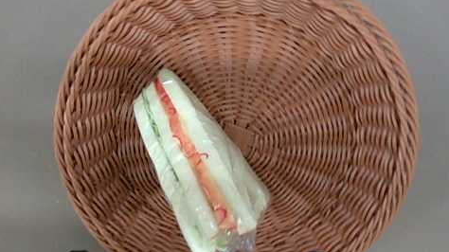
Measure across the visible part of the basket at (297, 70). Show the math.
Real size ≈ 28.9 cm
Edge pixels: (76, 209), (395, 46)
Size in pixels = √((395 − 76)² + (209 − 46)²) = 358 px
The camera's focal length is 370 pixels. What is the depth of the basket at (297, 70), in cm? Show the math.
Depth = focal length × real size / size in pixels = 370 × 28.9 / 358 = 29.9 cm
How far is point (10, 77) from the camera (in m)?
0.333
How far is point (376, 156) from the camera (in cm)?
31.6
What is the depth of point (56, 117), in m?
0.290
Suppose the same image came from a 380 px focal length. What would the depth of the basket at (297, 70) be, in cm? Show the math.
Depth = focal length × real size / size in pixels = 380 × 28.9 / 358 = 30.7 cm
